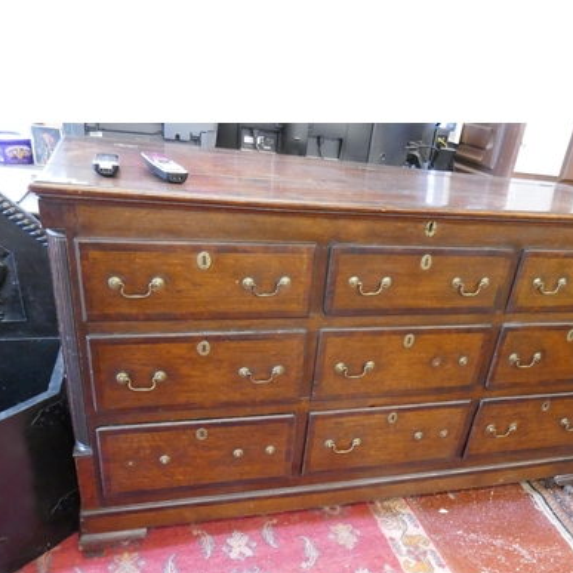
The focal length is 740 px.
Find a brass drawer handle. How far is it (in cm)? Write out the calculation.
Position in the image: (147, 293)
Edge pixels: (108, 285), (162, 287)
Size in the image = √((162 − 108)² + (287 − 285)²) = 54 px
Actual size ≈ 9.7 cm
Depth = focal length × actual size ÷ size in the image = 740 × 9.7 ÷ 54 = 132.9 cm
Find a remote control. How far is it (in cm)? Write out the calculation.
Position in the image: (165, 166)
Edge pixels: (141, 153), (185, 179)
Size in the image = √((185 − 141)² + (179 − 153)²) = 51 px
Actual size ≈ 9.7 cm
Depth = focal length × actual size ÷ size in the image = 740 × 9.7 ÷ 51 = 140.7 cm
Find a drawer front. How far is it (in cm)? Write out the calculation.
Position in the image: (194, 280)
Edge pixels: (82, 280), (310, 280)
Size in the image = 310 − 82 = 228 px
Actual size ≈ 42.6 cm
Depth = focal length × actual size ÷ size in the image = 740 × 42.6 ÷ 228 = 138.3 cm
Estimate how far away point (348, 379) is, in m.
1.598
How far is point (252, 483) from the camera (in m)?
1.686
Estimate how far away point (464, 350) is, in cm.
165.2
